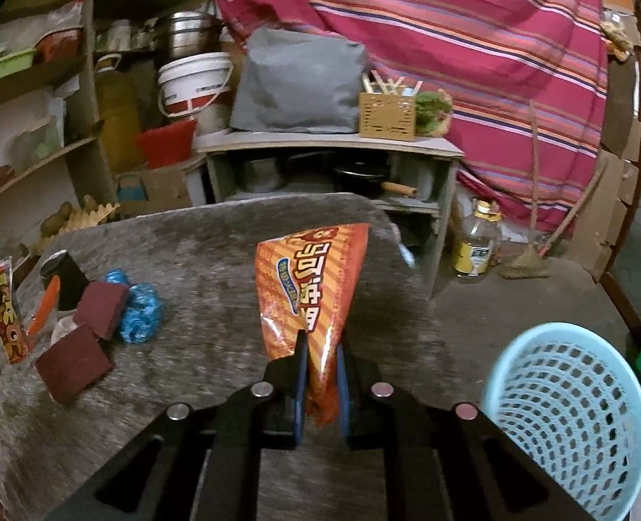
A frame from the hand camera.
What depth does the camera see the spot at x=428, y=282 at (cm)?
90.5

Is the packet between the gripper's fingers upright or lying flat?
It is being held roughly upright.

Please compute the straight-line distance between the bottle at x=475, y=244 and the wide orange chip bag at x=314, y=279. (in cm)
102.0

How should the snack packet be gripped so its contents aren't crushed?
Gently, with light pressure

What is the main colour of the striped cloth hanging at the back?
Pinkish red

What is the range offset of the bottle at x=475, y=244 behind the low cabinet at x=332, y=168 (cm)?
13.1

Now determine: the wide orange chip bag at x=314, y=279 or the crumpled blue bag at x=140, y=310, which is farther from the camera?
crumpled blue bag

